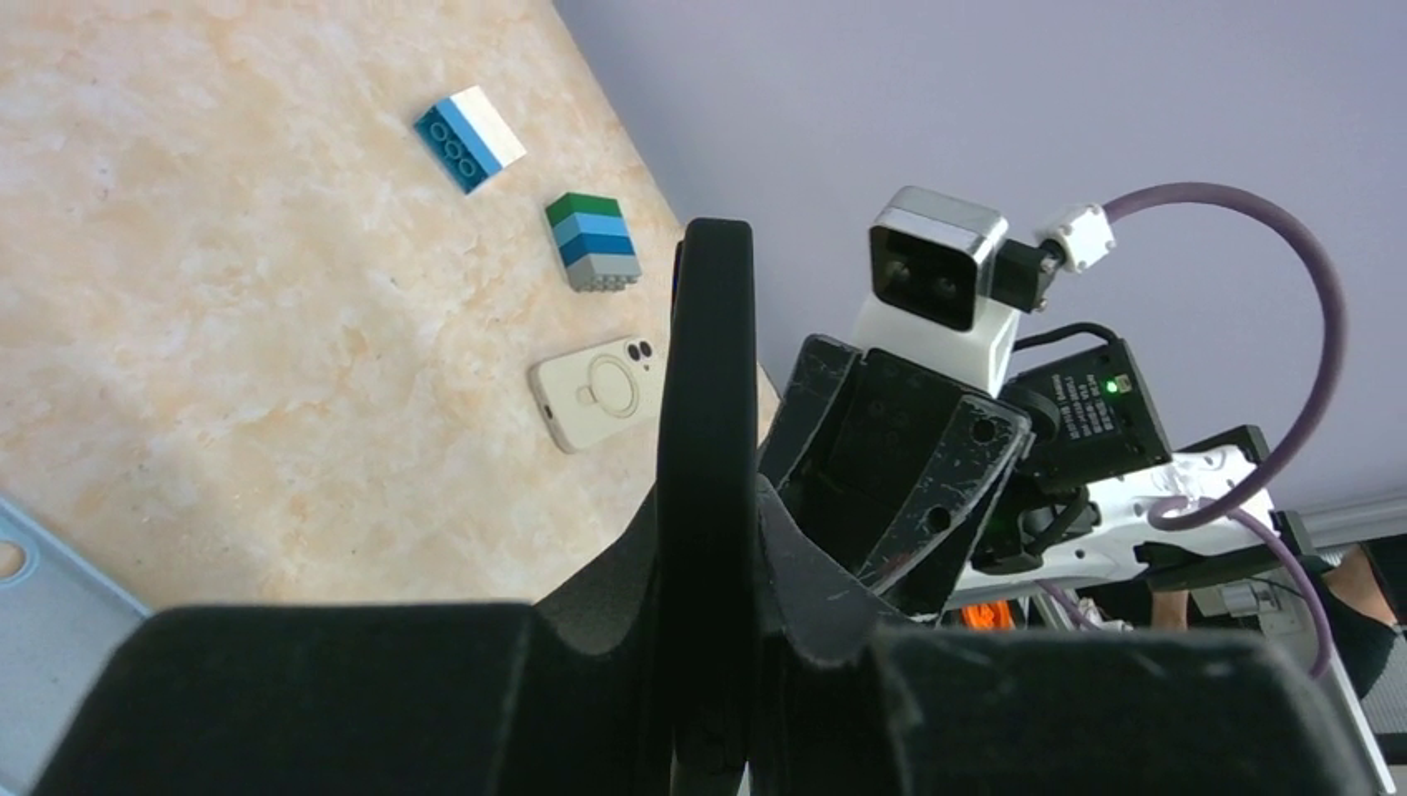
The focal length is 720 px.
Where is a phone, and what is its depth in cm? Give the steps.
Pixel: (598, 388)
Endpoints: (589, 348), (617, 432)
Apparent size = √((617 − 589)² + (432 − 348)²) = 89 px
True size ≈ 7.4 cm
Depth = focal length × true size / apparent size = 720 × 7.4 / 89 = 59.9 cm
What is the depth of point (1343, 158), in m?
0.594
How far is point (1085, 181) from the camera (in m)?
0.678
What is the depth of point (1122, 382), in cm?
28.9
